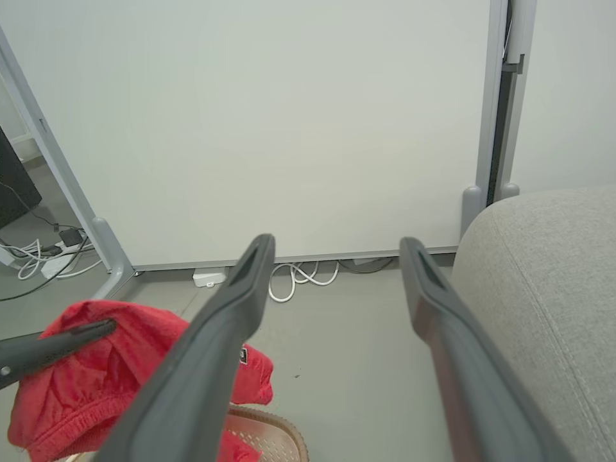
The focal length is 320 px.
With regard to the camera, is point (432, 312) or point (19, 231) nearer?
point (432, 312)

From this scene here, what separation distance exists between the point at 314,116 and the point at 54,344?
555 mm

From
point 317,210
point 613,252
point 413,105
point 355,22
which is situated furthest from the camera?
point 317,210

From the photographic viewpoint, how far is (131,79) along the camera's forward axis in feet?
2.17

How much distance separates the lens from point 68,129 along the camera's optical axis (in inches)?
29.35

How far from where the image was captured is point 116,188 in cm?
81.3

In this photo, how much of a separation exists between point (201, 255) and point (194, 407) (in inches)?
34.30

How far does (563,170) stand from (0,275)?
70.72 inches

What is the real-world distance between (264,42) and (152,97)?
0.883ft

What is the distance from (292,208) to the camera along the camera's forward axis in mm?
764

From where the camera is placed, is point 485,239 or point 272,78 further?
point 272,78

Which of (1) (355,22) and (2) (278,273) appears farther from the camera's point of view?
(2) (278,273)

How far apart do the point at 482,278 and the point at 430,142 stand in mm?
372

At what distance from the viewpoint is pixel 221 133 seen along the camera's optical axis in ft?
2.27

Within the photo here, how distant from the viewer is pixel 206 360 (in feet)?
0.22

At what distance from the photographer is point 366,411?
534 mm

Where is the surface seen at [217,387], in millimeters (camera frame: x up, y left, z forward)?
(-34, 19, 69)

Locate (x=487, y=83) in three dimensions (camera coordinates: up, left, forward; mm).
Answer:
(280, -338, 553)

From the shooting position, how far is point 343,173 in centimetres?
69.6

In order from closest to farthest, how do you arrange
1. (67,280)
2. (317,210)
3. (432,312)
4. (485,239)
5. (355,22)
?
(432,312) → (485,239) → (355,22) → (317,210) → (67,280)

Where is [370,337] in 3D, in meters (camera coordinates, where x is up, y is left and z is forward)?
(-0.230, -0.135, 0.666)

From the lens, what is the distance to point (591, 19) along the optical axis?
463mm

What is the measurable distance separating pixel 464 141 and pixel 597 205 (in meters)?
0.33
